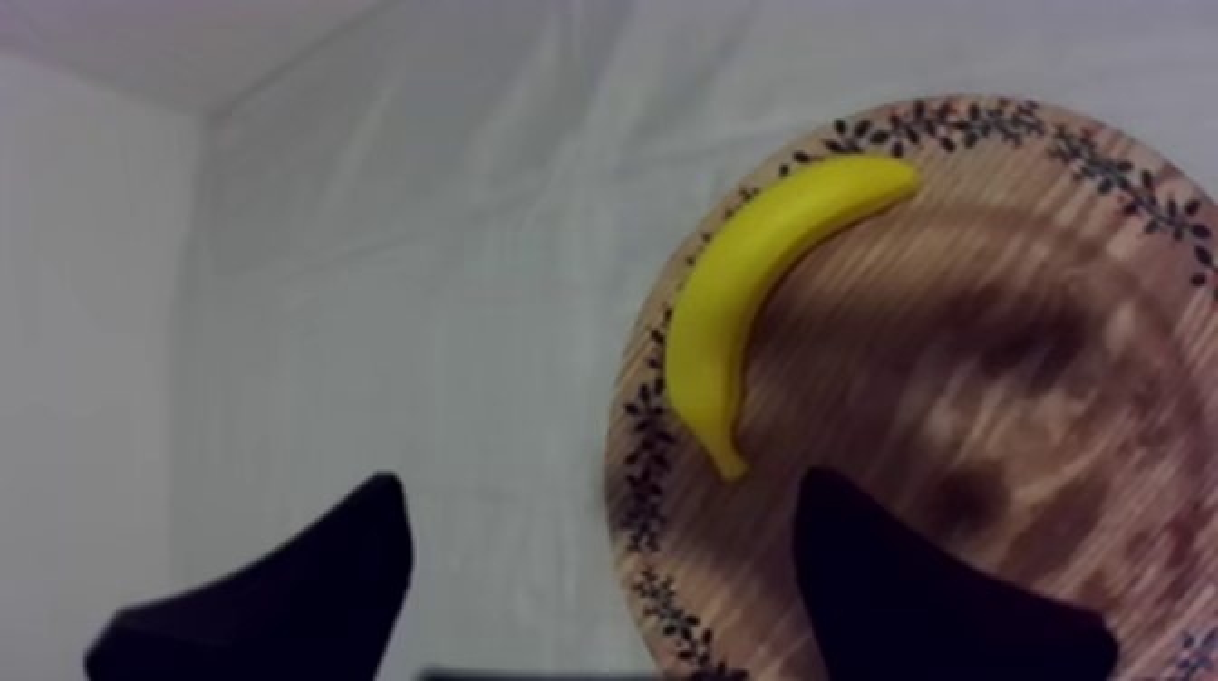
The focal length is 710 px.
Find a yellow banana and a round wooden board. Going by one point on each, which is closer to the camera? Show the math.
Yellow banana: pixel (762, 290), depth ~ 28.0 cm
Round wooden board: pixel (1015, 381), depth ~ 25.0 cm
Compare the depths: 25.0 < 28.0
Closer to the camera: round wooden board
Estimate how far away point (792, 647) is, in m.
0.278
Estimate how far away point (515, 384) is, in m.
0.377
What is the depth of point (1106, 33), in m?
0.243
